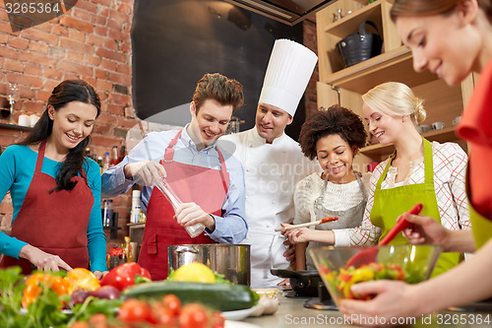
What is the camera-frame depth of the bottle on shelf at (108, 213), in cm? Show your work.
Edge pixels: (107, 199), (107, 227)
Actual size across the view ≈ 22.7 cm
Size in pixels = 227 − 199 = 28 px
Focal length ≈ 420 px
Depth = focal length × actual size / size in pixels = 420 × 22.7 / 28 = 340.5 cm
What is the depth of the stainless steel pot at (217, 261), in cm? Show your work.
Edge pixels: (168, 263), (250, 265)
Actual size across the view ≈ 21.9 cm
Size in pixels = √((250 − 168)² + (265 − 263)²) = 82 px
Depth = focal length × actual size / size in pixels = 420 × 21.9 / 82 = 112.2 cm
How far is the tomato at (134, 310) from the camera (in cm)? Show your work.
Edge pixels: (117, 312), (151, 312)
Actual size across the view ≈ 3.8 cm
Size in pixels = 151 − 117 = 34 px
Depth = focal length × actual size / size in pixels = 420 × 3.8 / 34 = 46.9 cm
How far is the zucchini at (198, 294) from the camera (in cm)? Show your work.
Edge pixels: (121, 293), (258, 299)
Actual size across the view ≈ 24.0 cm
Size in pixels = √((258 − 121)² + (299 − 293)²) = 137 px
Depth = focal length × actual size / size in pixels = 420 × 24.0 / 137 = 73.6 cm
